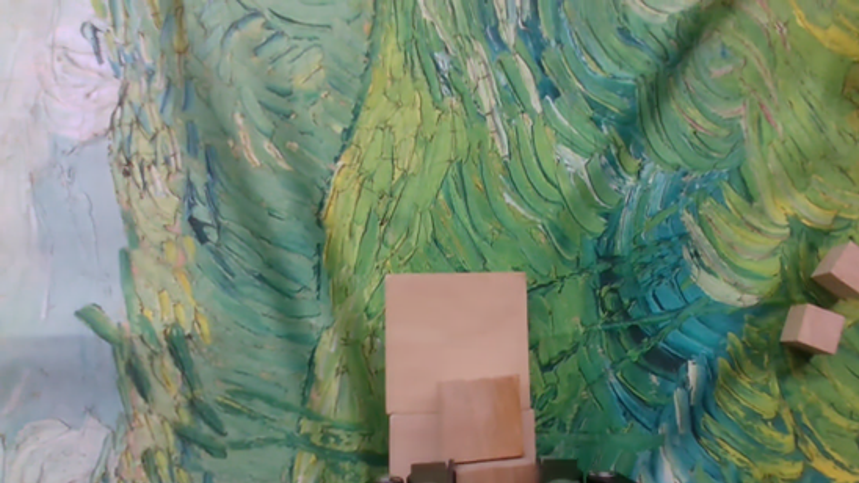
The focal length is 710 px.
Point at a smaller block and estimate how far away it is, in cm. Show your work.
Pixel: (812, 326)
Opposite edges: (806, 351), (819, 307)
Size in pixels = √((819 - 806)² + (351 - 307)²) = 46 px
Actual size ≈ 2.3 cm
Distance = focal length × actual size / size in pixels = 710 × 2.3 / 46 = 35.5 cm
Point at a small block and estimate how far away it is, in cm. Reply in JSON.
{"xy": [413, 425], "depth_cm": 29.4}
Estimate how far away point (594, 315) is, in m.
0.36
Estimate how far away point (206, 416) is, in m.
0.34
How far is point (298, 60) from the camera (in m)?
0.37
